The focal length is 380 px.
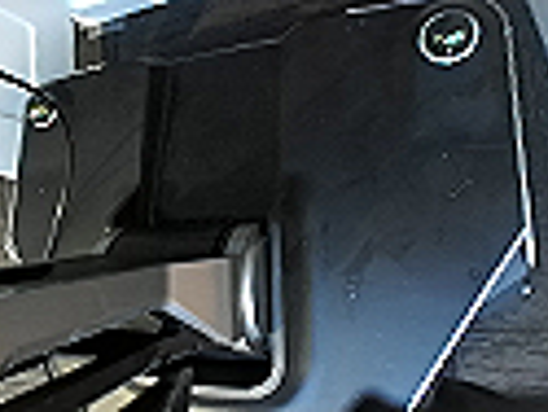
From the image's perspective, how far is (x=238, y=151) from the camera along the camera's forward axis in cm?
48.7

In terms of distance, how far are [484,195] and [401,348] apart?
16.5 centimetres

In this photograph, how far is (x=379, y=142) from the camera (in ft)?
1.335

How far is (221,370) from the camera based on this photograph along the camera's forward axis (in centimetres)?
41.9

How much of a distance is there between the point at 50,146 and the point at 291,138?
1.200 feet

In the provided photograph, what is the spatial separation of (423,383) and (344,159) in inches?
8.98

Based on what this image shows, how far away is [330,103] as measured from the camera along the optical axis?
42.9 cm

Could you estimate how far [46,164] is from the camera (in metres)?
0.540

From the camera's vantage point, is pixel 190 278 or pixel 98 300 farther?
pixel 190 278

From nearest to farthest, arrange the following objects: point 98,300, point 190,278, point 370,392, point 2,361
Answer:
1. point 2,361
2. point 98,300
3. point 190,278
4. point 370,392

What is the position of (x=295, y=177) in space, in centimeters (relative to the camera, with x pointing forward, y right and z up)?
(42.6, 2.4, 3.2)

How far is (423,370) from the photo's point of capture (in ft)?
1.182

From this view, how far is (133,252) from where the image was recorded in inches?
14.64

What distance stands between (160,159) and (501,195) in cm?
39.8

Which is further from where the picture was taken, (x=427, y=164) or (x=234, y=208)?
(x=234, y=208)

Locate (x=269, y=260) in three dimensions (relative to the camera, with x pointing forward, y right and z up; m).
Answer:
(0.378, -0.005, -0.054)

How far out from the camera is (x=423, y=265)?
37.7cm

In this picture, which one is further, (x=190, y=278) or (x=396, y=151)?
(x=396, y=151)

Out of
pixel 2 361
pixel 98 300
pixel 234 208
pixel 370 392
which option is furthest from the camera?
pixel 234 208

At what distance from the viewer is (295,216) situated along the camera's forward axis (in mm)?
413

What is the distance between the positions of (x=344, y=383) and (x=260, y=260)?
14.6 cm

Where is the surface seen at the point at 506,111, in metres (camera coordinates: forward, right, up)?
(0.376, 0.219, 0.089)

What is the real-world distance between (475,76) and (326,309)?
0.273 m
